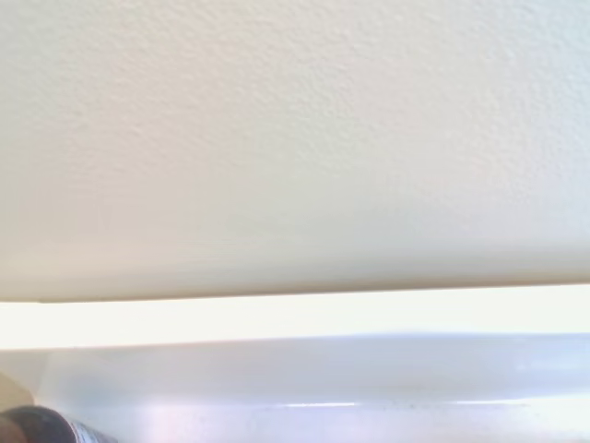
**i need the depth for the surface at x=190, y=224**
0.21 m

